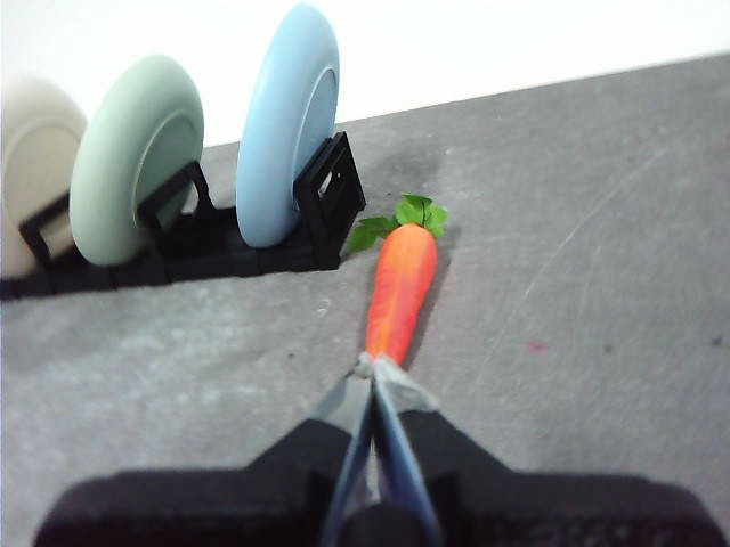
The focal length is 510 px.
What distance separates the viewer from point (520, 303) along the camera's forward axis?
0.33 metres

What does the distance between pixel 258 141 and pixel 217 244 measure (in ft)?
0.59

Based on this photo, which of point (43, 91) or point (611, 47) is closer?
point (43, 91)

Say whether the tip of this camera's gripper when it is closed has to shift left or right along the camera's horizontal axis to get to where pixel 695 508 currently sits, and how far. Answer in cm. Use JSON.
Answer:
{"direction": "right", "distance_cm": 3.4}

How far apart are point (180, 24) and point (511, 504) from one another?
819 mm

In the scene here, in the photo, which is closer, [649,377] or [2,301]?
[649,377]

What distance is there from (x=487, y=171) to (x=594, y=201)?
0.12m

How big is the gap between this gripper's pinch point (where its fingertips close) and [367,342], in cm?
17.8

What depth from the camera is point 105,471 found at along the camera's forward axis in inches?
11.81

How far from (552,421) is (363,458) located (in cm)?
17.4

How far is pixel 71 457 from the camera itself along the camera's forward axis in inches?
12.45

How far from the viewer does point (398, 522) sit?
82 mm

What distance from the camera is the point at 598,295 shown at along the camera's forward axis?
32.2 cm

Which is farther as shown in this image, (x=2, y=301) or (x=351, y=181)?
(x=2, y=301)

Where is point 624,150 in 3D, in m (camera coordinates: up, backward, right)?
(0.111, -0.472, 0.229)

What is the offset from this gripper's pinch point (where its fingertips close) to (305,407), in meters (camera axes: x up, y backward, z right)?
(-0.054, -0.170, -0.041)

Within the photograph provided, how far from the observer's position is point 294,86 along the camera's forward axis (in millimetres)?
344

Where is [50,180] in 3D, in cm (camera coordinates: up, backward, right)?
(8.7, -49.3, -30.8)

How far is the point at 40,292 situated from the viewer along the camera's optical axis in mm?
512

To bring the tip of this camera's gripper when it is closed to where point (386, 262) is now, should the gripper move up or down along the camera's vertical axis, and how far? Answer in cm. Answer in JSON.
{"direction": "up", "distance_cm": 3.2}

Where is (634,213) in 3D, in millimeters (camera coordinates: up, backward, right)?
(43, -385, 194)

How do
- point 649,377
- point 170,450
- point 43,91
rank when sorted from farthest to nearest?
point 43,91
point 170,450
point 649,377

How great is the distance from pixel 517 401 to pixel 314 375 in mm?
126

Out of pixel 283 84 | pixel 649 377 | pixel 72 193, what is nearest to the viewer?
pixel 649 377

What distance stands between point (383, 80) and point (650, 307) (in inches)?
20.91

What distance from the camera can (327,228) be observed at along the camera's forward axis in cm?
42.1

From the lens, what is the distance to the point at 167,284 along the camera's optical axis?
47.4cm
